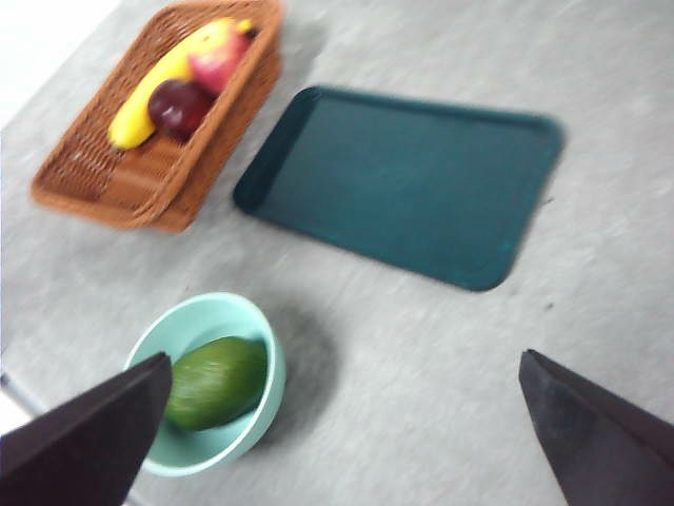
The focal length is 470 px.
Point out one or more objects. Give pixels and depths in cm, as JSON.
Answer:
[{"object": "banana", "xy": [143, 98], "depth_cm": 49.7}]

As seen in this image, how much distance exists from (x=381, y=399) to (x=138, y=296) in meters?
0.255

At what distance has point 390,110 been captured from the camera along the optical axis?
446mm

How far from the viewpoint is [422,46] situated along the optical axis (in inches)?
18.82

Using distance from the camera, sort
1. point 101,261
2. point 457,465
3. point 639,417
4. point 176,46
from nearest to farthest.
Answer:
1. point 639,417
2. point 457,465
3. point 101,261
4. point 176,46

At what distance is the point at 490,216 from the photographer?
1.170 ft

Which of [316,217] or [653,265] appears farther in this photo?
[316,217]

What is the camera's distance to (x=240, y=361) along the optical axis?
32.5 cm

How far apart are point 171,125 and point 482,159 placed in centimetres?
29.6

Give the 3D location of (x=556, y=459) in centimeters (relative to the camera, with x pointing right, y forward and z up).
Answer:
(4.6, 10.5, -4.6)

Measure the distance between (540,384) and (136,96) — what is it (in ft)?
1.674

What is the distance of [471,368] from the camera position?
0.313 m

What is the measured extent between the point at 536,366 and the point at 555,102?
34.3 cm

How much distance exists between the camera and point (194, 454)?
1.053ft

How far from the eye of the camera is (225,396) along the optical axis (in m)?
0.319

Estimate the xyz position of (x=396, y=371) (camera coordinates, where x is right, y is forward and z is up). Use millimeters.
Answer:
(35, 328, -83)

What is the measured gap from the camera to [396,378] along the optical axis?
32.6cm

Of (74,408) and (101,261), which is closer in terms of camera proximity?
(74,408)
